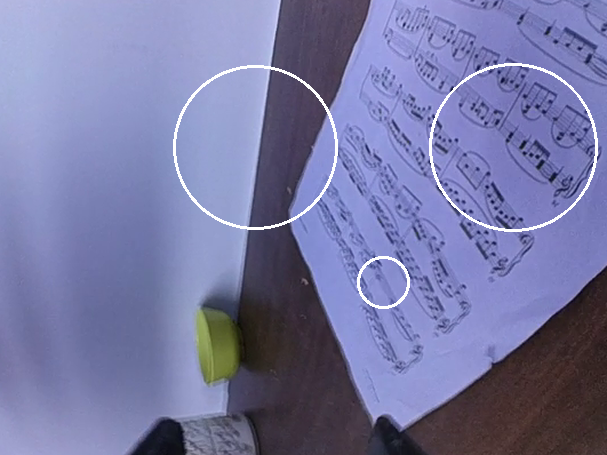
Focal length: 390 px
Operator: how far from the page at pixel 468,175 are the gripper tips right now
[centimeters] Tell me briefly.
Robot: 14.2 cm in a straight line.
